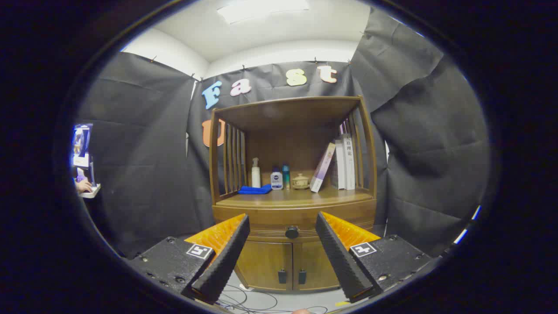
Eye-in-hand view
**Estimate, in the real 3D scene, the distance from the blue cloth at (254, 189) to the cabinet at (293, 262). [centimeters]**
It comes to 40 cm.

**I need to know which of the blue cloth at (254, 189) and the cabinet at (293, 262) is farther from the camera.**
I'd go with the blue cloth.

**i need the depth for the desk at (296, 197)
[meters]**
It's roughly 0.50 m from the lens.

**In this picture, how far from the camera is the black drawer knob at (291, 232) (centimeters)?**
That's 33 cm.

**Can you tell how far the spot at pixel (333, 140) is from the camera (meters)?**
Looks like 0.59 m.

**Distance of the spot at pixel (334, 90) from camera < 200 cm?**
yes

